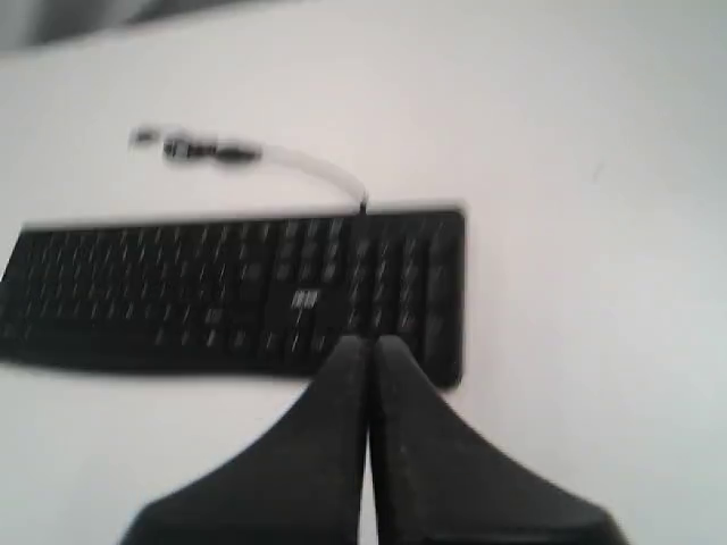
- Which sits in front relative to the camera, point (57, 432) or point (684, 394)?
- Looks like point (684, 394).
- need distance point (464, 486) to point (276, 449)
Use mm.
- It comes to 24 millimetres.
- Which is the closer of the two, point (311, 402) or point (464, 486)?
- Point (464, 486) is closest.
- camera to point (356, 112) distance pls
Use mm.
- Around 516 millimetres.
